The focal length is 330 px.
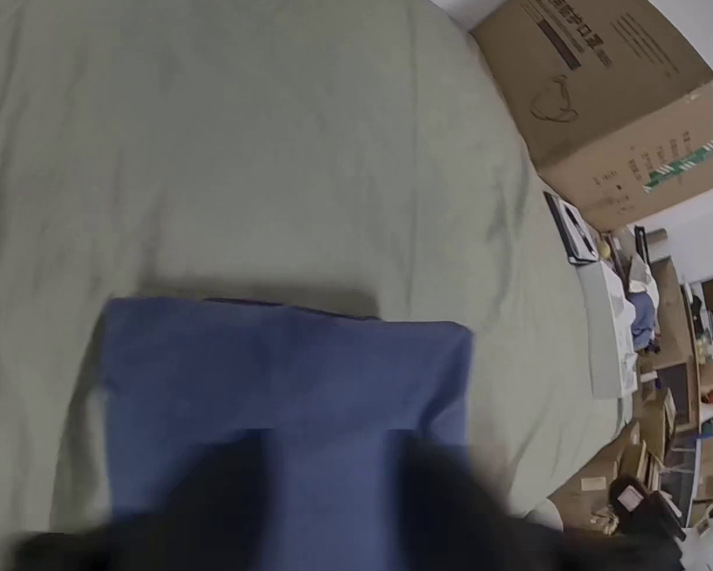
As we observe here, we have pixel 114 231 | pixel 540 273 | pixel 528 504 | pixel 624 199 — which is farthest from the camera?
pixel 624 199

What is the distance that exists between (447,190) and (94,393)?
39.6cm

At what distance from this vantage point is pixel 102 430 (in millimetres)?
136

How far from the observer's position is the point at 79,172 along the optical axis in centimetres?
16.1

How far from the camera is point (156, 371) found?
0.125 m

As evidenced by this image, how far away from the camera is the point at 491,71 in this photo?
755mm

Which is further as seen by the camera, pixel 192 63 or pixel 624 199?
pixel 624 199

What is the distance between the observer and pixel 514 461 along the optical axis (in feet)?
1.083

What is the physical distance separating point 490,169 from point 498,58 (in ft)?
1.858

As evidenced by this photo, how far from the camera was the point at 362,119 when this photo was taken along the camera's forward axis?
334mm

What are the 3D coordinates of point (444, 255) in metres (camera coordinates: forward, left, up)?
(0.344, -0.093, 0.032)

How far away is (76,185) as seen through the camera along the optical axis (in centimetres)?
15.8

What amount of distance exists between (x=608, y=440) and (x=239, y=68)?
92.6 cm

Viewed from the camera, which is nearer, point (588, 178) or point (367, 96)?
point (367, 96)

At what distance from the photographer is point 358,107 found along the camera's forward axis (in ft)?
1.110

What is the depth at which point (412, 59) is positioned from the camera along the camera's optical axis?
18.35 inches

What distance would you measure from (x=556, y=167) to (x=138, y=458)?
0.825 m

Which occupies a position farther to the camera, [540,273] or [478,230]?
[540,273]

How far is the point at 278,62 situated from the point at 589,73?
0.698 meters

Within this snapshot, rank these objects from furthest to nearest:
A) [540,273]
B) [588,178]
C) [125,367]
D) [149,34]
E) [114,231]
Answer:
[588,178] > [540,273] > [149,34] > [114,231] > [125,367]

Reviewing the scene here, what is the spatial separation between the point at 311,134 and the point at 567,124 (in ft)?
2.080

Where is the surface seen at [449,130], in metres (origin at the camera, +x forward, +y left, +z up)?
(0.445, -0.138, 0.226)

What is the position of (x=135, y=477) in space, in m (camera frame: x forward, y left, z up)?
(0.121, 0.108, -0.095)
